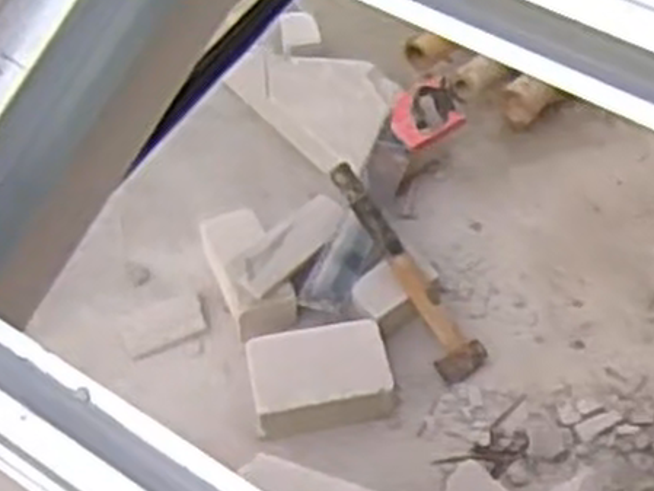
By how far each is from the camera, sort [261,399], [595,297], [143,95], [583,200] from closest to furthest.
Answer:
[143,95] < [261,399] < [595,297] < [583,200]

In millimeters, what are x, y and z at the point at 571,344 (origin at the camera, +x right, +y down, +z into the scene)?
(378, 153, 1745)

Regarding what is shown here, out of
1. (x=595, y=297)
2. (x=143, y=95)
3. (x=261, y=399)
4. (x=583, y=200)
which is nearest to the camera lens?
(x=143, y=95)

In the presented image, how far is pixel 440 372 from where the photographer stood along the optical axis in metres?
1.704

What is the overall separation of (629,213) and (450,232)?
33.8 cm

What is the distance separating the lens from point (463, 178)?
2.000 metres

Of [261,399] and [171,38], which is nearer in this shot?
[171,38]

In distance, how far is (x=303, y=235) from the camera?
5.837 feet

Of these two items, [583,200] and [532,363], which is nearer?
[532,363]

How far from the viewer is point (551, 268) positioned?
6.104 feet

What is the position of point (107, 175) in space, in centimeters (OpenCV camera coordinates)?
(-12.9, -4.1, 66.4)

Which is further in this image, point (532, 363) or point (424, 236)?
point (424, 236)

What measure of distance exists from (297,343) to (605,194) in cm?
67.6

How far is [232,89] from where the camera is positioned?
2.055 meters

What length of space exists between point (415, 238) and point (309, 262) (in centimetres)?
21.3

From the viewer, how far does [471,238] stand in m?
1.906

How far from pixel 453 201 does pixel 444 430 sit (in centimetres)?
46.1

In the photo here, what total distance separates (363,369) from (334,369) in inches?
1.69

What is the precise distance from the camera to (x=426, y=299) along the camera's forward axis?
1712 mm

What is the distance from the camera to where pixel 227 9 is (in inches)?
27.61

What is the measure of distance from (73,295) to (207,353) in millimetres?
258

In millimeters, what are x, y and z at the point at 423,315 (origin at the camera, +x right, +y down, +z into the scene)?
(145, 105, 1709)

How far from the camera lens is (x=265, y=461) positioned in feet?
4.210
